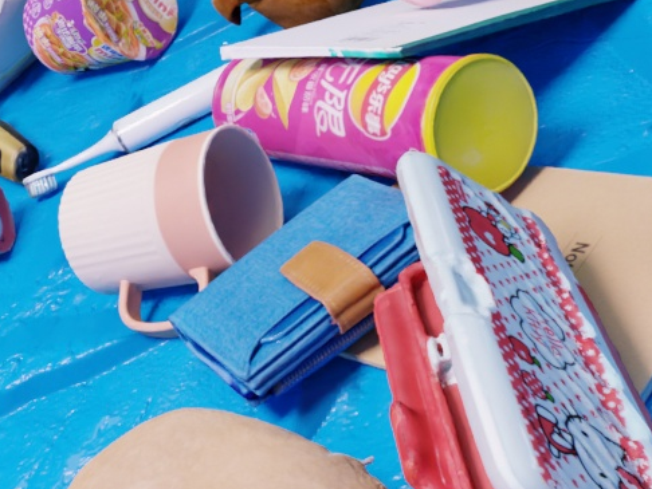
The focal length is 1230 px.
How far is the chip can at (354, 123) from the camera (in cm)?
69.7
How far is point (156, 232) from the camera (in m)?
0.664
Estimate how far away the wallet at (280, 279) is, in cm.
61.6
